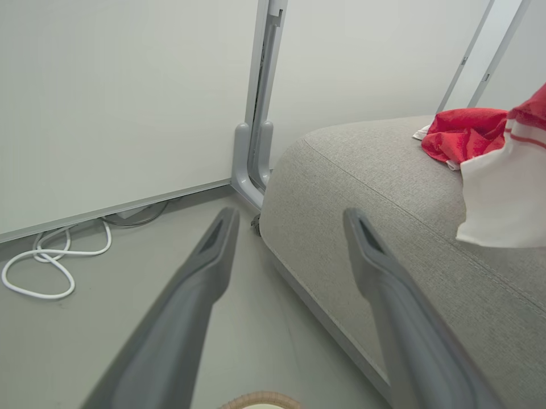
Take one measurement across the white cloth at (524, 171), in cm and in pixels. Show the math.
True size ≈ 11.1 cm
Endpoints: (520, 247), (527, 126)
Size in pixels = √((527 - 520)² + (247 - 126)²) = 121 px
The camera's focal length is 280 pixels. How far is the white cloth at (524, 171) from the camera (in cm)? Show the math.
Depth = focal length × true size / size in pixels = 280 × 11.1 / 121 = 25.7 cm
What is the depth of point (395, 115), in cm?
119.0
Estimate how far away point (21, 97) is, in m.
0.411
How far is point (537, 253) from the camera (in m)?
0.286
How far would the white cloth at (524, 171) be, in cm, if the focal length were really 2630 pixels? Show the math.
Depth = focal length × true size / size in pixels = 2630 × 11.1 / 121 = 241.3 cm
